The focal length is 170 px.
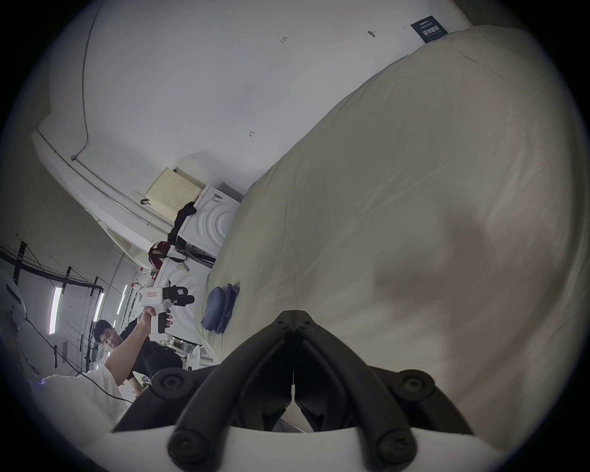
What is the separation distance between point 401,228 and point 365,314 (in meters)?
0.108

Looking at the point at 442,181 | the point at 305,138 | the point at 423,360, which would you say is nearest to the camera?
the point at 423,360

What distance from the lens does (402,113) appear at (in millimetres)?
263

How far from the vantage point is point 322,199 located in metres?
0.361

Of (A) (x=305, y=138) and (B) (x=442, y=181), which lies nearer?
(B) (x=442, y=181)

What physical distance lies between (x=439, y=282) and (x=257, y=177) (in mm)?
1444

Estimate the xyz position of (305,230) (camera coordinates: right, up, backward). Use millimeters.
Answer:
(22, 11, -354)

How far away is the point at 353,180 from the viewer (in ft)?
0.997

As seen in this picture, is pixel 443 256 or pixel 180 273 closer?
pixel 443 256

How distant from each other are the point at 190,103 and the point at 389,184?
137.8cm

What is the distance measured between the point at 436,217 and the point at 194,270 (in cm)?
129.8

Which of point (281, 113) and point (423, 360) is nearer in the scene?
point (423, 360)

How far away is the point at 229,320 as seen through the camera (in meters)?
0.465

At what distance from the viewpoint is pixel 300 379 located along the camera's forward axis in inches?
3.16

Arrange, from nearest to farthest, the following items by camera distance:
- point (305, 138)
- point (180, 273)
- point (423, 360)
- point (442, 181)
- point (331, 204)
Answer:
point (423, 360) < point (442, 181) < point (331, 204) < point (305, 138) < point (180, 273)

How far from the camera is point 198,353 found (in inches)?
30.15

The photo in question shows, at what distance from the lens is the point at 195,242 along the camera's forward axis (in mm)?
1158

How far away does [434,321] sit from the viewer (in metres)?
0.110

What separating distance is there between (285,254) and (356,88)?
92.3 cm

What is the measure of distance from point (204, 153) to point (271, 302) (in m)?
1.420

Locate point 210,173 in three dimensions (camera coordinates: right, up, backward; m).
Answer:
(-0.784, 0.580, -1.432)

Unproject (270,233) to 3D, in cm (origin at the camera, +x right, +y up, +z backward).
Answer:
(-7.2, 1.0, -51.0)

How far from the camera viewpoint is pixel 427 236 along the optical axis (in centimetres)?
15.2
